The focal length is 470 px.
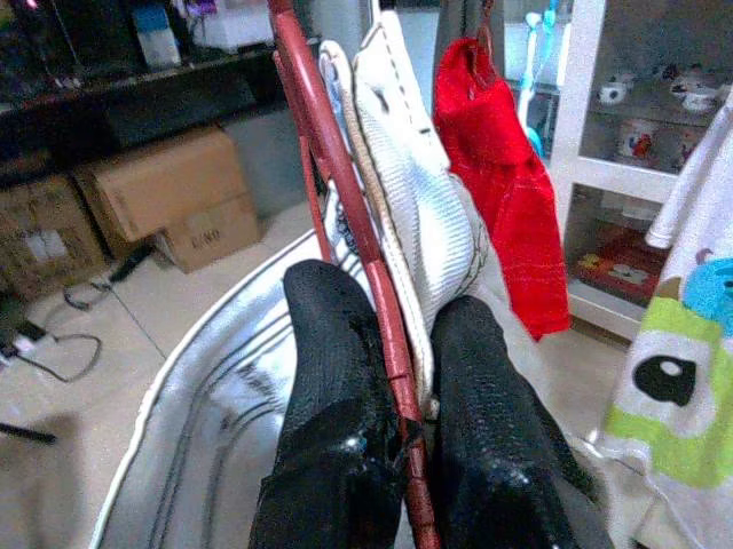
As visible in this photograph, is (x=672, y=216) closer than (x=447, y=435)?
No

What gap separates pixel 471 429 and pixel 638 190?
1072mm

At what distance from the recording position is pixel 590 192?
108.0 cm

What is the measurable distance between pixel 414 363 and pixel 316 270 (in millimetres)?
26

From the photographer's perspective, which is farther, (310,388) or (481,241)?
(481,241)

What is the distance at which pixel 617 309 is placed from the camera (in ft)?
3.755

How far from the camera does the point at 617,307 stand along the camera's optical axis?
115.0 centimetres

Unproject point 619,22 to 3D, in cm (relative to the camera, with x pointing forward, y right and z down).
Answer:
(85.5, 46.6, -46.0)

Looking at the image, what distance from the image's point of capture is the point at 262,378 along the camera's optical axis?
19.6 cm

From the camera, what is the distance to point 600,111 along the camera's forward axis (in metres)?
0.966

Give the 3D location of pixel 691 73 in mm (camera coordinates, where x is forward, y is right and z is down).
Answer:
(823, 577, -350)

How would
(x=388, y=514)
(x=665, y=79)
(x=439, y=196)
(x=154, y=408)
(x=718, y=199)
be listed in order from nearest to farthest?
(x=388, y=514)
(x=439, y=196)
(x=154, y=408)
(x=718, y=199)
(x=665, y=79)

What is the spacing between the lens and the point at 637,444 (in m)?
0.668

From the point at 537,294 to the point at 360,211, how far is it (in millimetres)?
438

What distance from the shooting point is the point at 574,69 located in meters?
0.944

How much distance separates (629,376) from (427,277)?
2.243 ft

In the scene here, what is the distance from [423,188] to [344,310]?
31mm

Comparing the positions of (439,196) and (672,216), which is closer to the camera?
(439,196)

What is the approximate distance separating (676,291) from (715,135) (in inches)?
7.06

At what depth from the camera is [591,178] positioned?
102.6 cm

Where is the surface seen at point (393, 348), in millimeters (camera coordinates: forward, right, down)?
(69, 4, 12)

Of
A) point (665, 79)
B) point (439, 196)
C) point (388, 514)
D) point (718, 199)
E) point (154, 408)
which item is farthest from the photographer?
point (665, 79)

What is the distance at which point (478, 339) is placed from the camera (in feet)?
0.253
